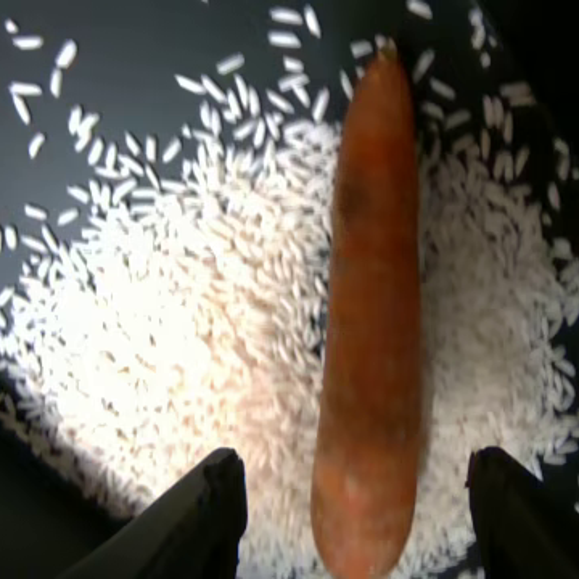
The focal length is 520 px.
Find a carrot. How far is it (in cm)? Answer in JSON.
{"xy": [372, 396], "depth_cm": 11.8}
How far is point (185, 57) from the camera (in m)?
0.117
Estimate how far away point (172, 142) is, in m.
0.122
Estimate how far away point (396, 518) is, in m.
0.127
